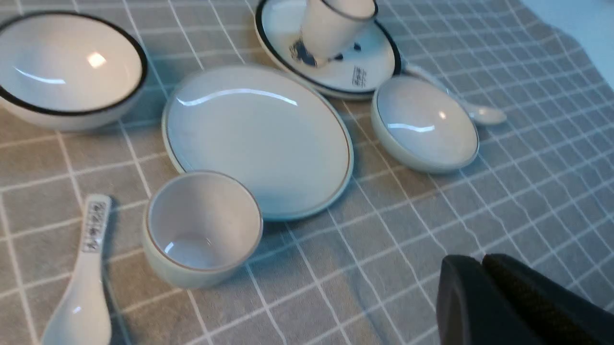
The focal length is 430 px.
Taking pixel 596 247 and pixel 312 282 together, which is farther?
pixel 596 247

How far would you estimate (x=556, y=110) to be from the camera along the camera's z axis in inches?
26.07

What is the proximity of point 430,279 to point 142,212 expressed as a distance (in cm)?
25.8

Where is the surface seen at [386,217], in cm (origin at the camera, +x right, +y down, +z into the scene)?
(7.6, 3.9, 42.2)

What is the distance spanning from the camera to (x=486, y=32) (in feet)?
2.369

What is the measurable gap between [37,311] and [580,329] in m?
0.299

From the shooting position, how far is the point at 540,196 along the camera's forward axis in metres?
0.529

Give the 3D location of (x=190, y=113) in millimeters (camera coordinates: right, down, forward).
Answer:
(-106, -58, 390)

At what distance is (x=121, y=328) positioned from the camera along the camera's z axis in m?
0.286

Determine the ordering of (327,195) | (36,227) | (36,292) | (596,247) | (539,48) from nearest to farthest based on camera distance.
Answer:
(36,292), (36,227), (327,195), (596,247), (539,48)

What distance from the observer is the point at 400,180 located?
0.457m

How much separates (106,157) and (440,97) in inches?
14.12

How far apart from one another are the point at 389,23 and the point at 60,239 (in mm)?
511

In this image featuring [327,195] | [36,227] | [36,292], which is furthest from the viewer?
[327,195]

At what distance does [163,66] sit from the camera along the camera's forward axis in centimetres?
42.6

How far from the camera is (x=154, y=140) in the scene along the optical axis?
0.374 meters

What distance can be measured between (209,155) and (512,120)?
43.6cm

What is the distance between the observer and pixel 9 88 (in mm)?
306

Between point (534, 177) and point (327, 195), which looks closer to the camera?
point (327, 195)

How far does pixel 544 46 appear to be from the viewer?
2.538 ft

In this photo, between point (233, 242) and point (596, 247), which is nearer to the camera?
point (233, 242)

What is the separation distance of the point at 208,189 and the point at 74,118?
107 mm

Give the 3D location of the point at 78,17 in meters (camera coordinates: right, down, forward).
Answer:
(-0.188, -0.131, 0.356)
